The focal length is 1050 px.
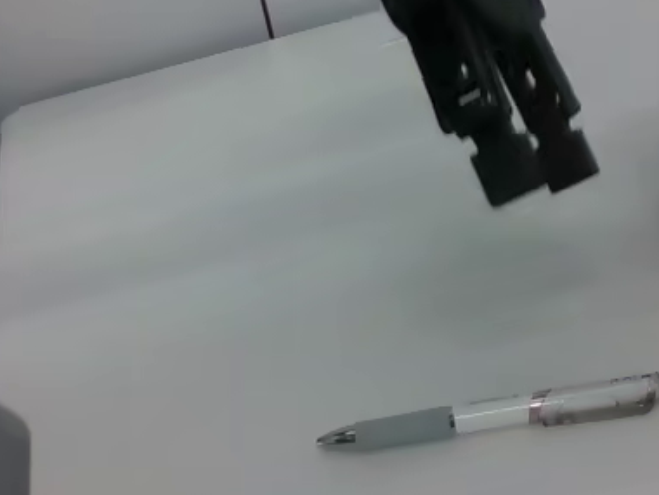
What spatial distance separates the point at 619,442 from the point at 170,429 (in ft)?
0.61

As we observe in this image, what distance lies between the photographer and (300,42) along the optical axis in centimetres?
84.9

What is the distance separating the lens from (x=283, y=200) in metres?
0.62

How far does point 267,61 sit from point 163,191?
0.683 ft

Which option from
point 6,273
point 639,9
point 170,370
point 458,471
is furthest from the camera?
point 639,9

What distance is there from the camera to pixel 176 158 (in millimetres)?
699

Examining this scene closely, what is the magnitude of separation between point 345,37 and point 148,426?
1.518ft

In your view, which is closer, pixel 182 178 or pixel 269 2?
pixel 182 178

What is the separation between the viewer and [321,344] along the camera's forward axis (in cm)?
48.7

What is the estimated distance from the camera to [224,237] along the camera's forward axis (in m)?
0.59

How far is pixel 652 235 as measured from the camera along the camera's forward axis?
1.679 ft

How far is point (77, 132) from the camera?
77.1 centimetres

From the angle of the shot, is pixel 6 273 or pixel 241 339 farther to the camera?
pixel 6 273

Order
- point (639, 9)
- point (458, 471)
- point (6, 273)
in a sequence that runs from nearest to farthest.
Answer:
point (458, 471), point (6, 273), point (639, 9)

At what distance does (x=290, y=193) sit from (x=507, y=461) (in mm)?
268

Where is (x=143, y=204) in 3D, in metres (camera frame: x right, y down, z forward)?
(-0.115, -0.027, 0.652)

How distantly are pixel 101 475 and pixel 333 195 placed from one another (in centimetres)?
23.3

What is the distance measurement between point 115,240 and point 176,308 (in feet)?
0.32

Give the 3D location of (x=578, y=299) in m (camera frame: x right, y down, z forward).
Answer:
(0.114, 0.024, 0.478)

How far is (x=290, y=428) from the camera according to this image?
441 mm

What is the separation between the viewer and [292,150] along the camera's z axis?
678 mm

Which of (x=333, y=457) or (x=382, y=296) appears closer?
(x=333, y=457)

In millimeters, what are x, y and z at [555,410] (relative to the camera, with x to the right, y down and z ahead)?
(88, 64, 410)
